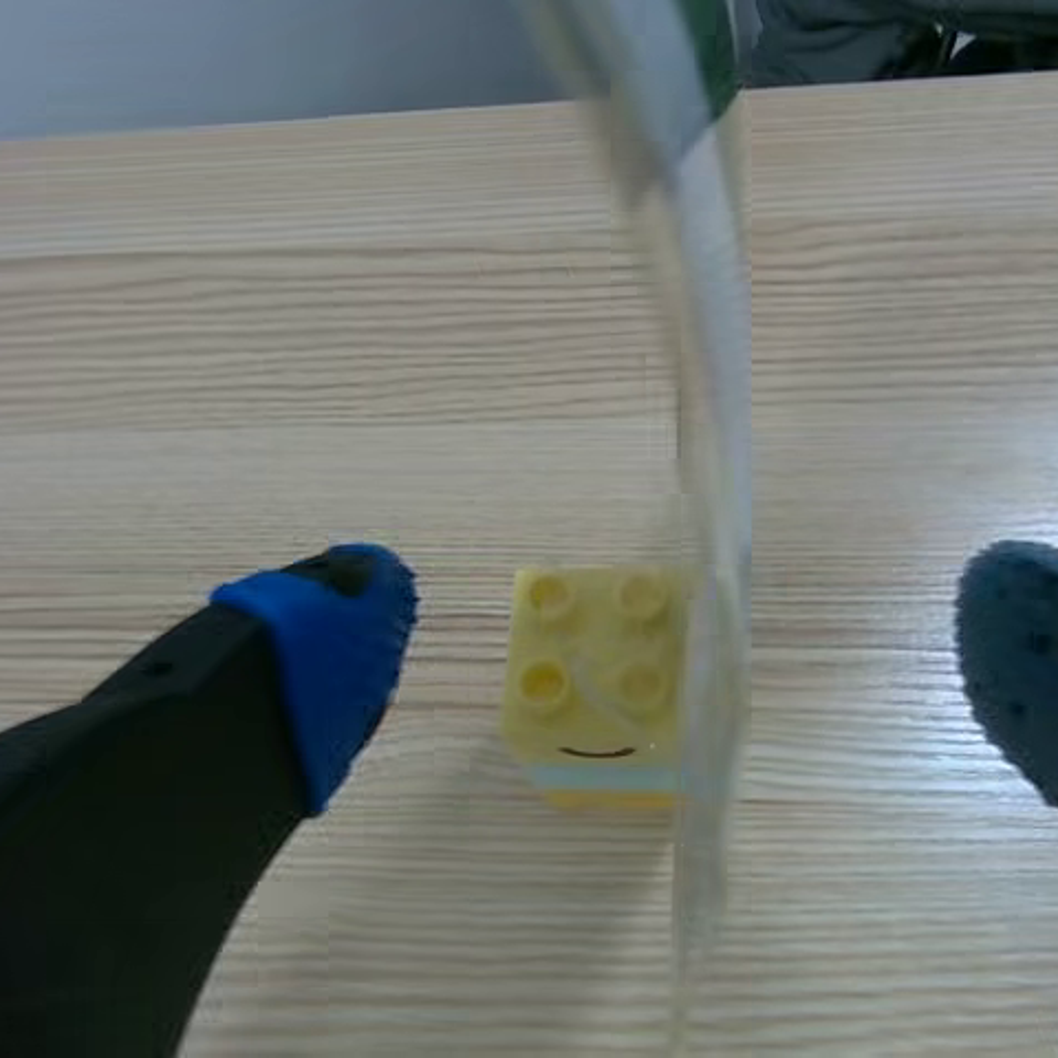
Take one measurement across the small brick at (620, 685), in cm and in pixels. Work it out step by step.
Real size ≈ 3.4 cm
Opposite edges: (506, 680), (682, 688)
Apparent size = sqrt((682 - 506)^2 + (688 - 680)^2) = 176 px
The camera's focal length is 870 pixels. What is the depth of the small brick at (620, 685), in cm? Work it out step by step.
Distance = focal length * real size / apparent size = 870 * 3.4 / 176 = 16.8 cm
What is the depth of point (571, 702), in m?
0.168
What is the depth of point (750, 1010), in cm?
18.1
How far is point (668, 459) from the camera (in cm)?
25.5
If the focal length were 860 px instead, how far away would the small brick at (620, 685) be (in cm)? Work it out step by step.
Distance = focal length * real size / apparent size = 860 * 3.4 / 176 = 16.6 cm
